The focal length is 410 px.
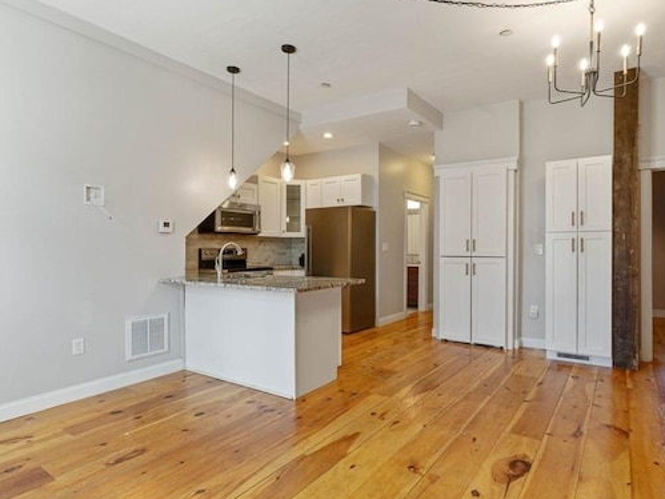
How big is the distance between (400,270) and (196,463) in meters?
4.64

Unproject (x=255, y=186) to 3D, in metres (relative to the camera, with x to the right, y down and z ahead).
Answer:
(-1.00, -0.83, 5.52)

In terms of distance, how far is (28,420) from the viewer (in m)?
2.93

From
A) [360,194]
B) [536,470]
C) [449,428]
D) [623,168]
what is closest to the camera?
[536,470]

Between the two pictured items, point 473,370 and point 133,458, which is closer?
point 133,458

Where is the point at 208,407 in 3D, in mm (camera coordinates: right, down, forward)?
(-894, 1152, 3071)

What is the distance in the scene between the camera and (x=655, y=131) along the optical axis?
3878mm

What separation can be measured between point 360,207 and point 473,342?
2.30m

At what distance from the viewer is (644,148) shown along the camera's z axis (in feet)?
12.8

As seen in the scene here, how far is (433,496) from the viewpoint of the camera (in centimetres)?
189

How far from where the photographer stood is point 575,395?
3105 mm

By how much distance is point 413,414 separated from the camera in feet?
9.29

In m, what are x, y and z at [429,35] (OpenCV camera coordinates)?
(0.78, -1.70, 3.27)

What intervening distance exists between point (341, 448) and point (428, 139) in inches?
173

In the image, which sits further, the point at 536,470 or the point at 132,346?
the point at 132,346

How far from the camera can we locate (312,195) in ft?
20.2

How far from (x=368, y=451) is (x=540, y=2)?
124 inches

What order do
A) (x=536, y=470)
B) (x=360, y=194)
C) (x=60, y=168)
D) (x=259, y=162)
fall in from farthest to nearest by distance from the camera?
(x=360, y=194) > (x=259, y=162) > (x=60, y=168) > (x=536, y=470)

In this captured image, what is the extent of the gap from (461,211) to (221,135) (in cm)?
280

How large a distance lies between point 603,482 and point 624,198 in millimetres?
2862

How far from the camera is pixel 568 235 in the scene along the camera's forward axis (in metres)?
4.04

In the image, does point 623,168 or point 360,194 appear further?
point 360,194

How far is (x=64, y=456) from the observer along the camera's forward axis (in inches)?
95.3
